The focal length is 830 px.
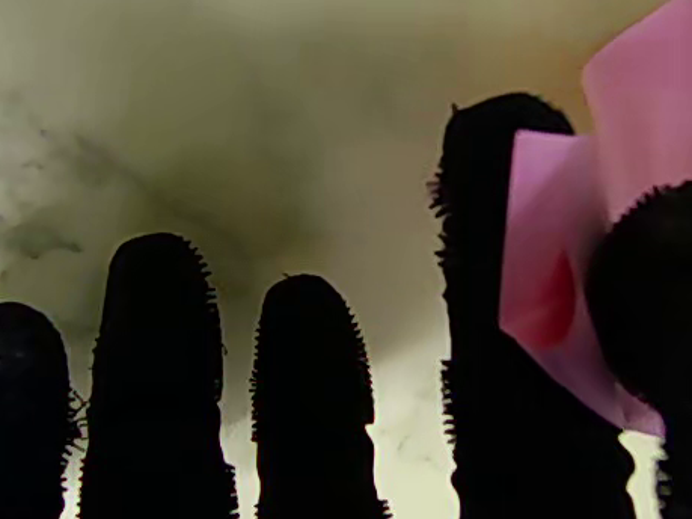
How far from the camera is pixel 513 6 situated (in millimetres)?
153

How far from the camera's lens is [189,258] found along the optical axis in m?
0.13

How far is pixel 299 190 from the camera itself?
15.1 centimetres

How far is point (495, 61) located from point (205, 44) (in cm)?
5.8

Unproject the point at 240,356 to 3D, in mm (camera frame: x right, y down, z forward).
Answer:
(-20, 18, 159)

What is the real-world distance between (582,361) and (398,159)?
0.258ft

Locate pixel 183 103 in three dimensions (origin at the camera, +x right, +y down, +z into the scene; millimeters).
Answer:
(-27, -26, 134)

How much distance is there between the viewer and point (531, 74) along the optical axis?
6.39 inches

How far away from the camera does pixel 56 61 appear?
0.12 meters

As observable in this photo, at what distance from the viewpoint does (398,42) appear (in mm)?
146

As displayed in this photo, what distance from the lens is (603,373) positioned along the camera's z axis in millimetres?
86

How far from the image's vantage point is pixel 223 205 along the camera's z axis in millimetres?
145

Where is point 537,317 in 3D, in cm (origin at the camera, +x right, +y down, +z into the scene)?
(2.0, 0.6, 8.5)

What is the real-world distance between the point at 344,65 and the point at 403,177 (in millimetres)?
27

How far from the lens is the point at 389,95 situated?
15.0 cm
